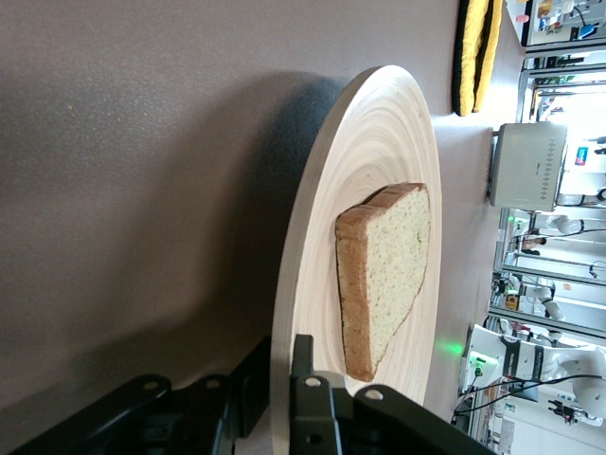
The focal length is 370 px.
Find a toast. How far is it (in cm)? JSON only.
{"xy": [383, 275], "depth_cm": 24.5}
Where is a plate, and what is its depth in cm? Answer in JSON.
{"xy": [369, 143], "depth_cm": 22.8}
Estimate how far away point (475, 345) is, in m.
1.180
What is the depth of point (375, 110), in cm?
21.5
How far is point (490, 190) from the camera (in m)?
1.111
